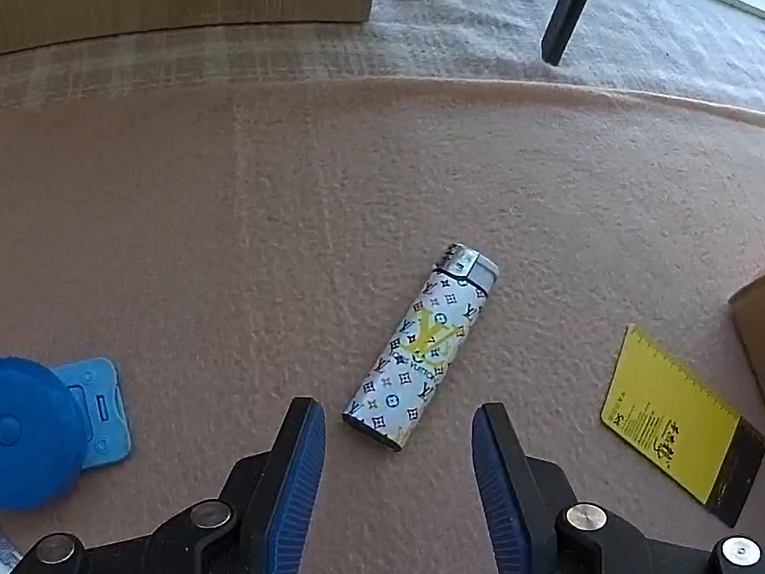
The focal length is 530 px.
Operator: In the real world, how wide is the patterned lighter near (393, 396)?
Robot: 22 mm wide.
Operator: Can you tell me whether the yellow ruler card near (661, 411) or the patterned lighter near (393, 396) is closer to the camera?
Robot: The patterned lighter sits closer.
